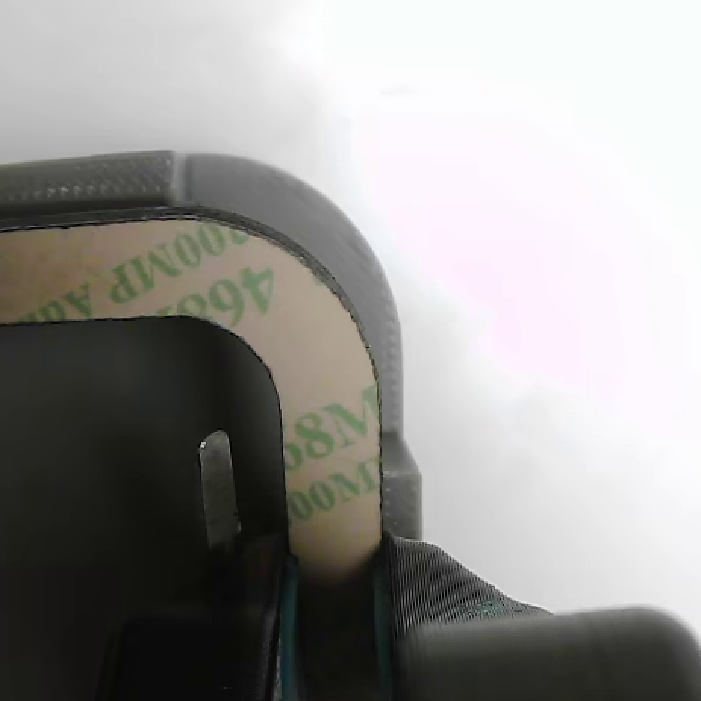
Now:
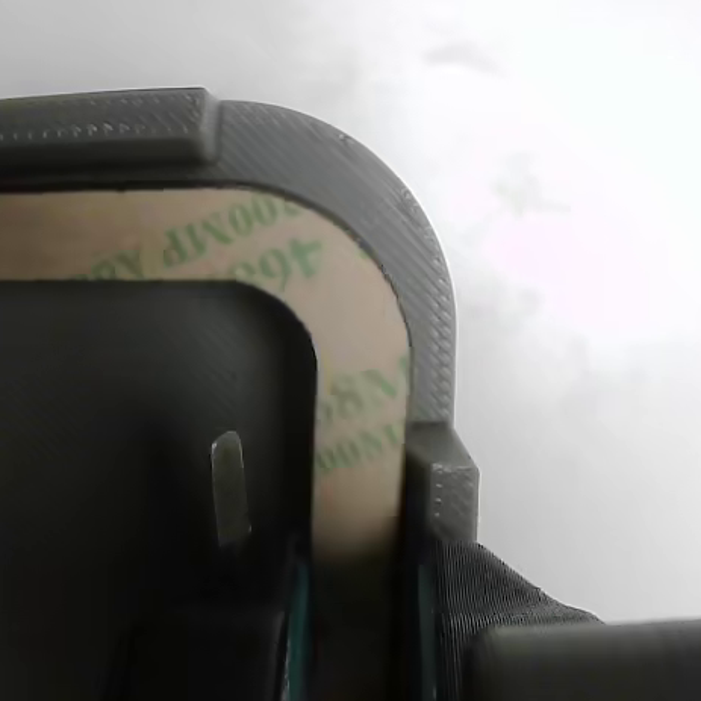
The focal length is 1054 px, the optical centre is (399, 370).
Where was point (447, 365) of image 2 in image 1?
[396, 381]
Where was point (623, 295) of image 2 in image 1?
[573, 306]
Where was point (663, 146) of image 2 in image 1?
[608, 163]
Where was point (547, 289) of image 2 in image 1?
[501, 303]
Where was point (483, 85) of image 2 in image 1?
[435, 115]
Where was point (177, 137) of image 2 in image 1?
[144, 193]
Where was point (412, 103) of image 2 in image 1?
[369, 135]
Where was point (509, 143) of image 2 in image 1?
[461, 167]
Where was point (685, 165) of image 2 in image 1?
[629, 181]
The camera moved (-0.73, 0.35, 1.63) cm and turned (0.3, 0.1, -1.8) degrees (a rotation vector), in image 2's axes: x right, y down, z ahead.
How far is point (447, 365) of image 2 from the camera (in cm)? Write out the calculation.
Match in image 1: (396, 381)
Lens distortion: small
With the camera's turn undone = (396, 381) rotated by (-0.3, -0.1, 1.8) degrees = (394, 386)
Shift in x = 394 - 447 = -53 px
Pixels from centre = 394 - 399 = -5 px
Depth = (focal length * move right - pixels from centre * move ahead) / shift = (1054 * (-0.73) - (-5) * 1.63) / (-53) = (-769.42 - (-8.15)) / (-53) = -761.27 / (-53) = 14.4 cm
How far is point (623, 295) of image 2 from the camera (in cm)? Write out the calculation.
Match in image 1: (573, 306)
Lens distortion: small
With the camera's turn undone = (573, 306) rotated by (-0.3, -0.1, 1.8) degrees = (573, 317)
Shift in x = 573 - 623 = -50 px
Pixels from centre = 573 - 399 = 174 px
Depth = (focal length * move right - pixels from centre * move ahead) / shift = (1054 * (-0.73) - 174 * 1.63) / (-50) = (-769.42 - 283.62) / (-50) = -1053.04 / (-50) = 21.1 cm
